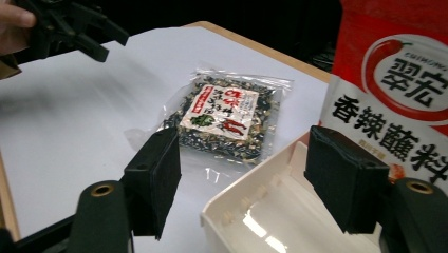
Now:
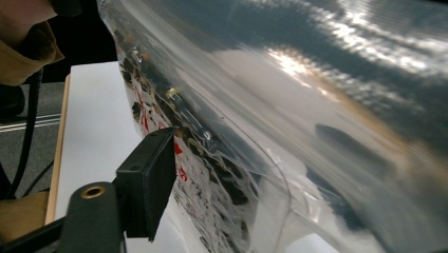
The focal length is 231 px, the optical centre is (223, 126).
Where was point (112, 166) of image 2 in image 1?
[57, 137]
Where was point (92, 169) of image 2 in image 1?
[37, 145]
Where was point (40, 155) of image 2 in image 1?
out of view
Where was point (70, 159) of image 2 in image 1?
[10, 145]
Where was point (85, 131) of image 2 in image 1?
[18, 121]
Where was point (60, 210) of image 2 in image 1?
[14, 182]
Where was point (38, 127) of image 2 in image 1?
out of view
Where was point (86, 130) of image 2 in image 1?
[19, 119]
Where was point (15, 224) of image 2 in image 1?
out of view
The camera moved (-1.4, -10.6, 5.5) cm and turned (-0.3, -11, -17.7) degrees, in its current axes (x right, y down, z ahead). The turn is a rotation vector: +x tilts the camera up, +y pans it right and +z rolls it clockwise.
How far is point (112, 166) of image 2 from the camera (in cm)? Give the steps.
Same point in image 1: (57, 137)
Lens distortion: small
Without the rotation = (57, 137) rotated by (0.3, 11, 17.7) degrees = (120, 95)
Shift in y = 95 - 166 = -71 px
Pixels from centre = 95 - 126 = -31 px
Depth = (focal length · move down - pixels from centre · move ahead) / shift = (231 · (-10.6) - (-31) · 5.5) / (-71) = (-2448.6 - (-170.5)) / (-71) = -2278.1 / (-71) = 32.1 cm
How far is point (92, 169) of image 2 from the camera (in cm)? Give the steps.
Same point in image 1: (37, 145)
Lens distortion: small
Without the rotation = (37, 145) rotated by (0.3, 11, 17.7) degrees = (103, 97)
Shift in y = 97 - 169 = -72 px
Pixels from centre = 97 - 126 = -29 px
Depth = (focal length · move down - pixels from centre · move ahead) / shift = (231 · (-10.6) - (-29) · 5.5) / (-72) = (-2448.6 - (-159.5)) / (-72) = -2289.1 / (-72) = 31.8 cm
